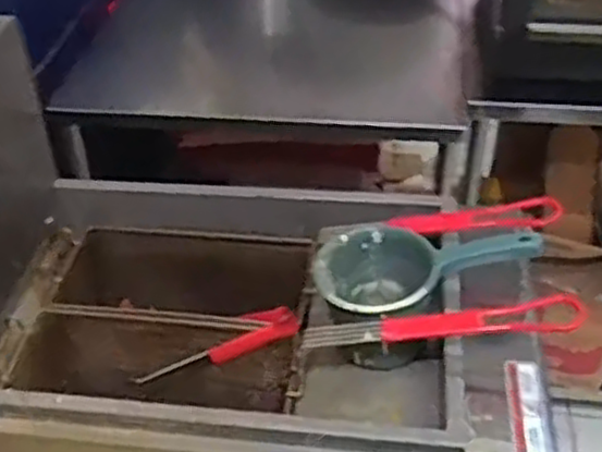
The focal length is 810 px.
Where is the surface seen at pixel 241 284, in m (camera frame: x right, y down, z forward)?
(-0.089, 0.086, 1.198)

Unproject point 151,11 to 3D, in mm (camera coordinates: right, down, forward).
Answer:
(-427, -612, 2287)

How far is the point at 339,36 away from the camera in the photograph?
7.205 ft

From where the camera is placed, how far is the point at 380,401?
98.9cm

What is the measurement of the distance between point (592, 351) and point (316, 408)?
1031 millimetres

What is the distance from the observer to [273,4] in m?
2.21

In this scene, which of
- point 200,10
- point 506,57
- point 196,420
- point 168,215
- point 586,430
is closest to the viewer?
point 196,420

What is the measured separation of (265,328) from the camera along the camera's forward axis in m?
1.01

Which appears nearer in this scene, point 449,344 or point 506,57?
point 449,344

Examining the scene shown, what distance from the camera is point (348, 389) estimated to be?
0.99 metres

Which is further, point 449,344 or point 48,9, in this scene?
point 48,9

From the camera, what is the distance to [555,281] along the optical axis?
1782 mm

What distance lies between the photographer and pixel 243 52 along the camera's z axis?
2337mm

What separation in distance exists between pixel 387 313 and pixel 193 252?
1.282ft

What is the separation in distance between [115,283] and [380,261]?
43.3cm

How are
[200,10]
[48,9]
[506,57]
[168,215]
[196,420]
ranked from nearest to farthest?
[196,420] < [168,215] < [506,57] < [48,9] < [200,10]

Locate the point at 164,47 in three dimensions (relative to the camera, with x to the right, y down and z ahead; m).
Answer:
(-0.400, -0.524, 2.356)

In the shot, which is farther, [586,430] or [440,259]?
[586,430]

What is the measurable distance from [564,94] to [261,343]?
2.314 ft

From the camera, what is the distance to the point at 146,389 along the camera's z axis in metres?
1.11

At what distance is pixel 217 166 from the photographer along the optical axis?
7.194 feet

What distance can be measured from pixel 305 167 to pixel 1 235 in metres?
1.21

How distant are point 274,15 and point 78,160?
3.068 feet
